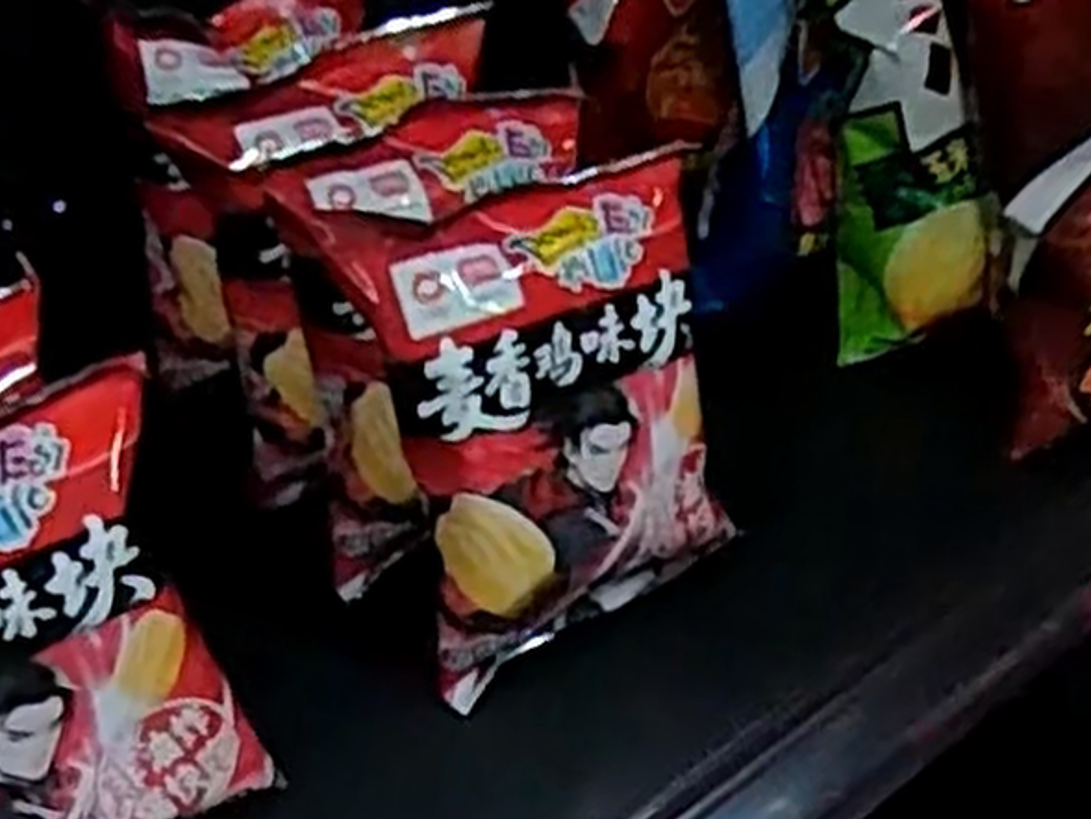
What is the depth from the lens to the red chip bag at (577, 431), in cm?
51.3
